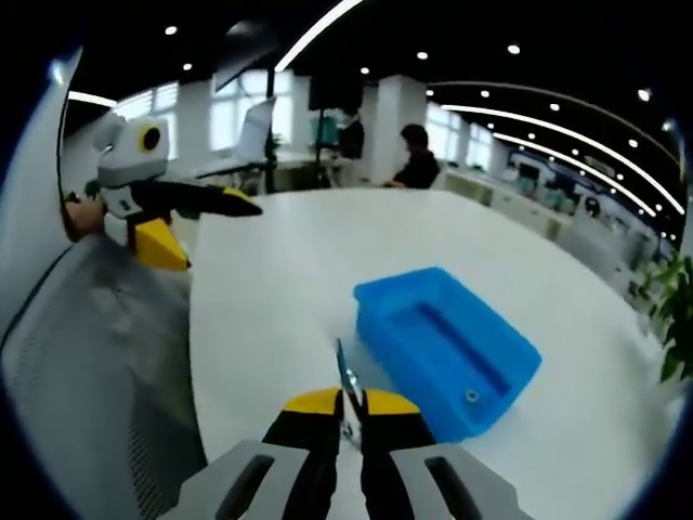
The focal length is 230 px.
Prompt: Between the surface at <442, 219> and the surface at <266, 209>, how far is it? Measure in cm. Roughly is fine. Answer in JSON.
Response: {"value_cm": 50}

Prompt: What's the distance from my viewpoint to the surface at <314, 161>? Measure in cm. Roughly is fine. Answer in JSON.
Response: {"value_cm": 183}

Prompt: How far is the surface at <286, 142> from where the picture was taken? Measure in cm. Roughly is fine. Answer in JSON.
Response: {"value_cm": 343}

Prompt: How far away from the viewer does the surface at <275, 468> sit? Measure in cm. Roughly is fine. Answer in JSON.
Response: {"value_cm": 4}

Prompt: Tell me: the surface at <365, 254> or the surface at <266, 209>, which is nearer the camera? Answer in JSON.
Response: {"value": "surface at <365, 254>"}

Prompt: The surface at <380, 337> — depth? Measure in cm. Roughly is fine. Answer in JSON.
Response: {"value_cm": 20}

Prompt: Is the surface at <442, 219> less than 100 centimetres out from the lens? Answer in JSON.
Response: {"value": true}

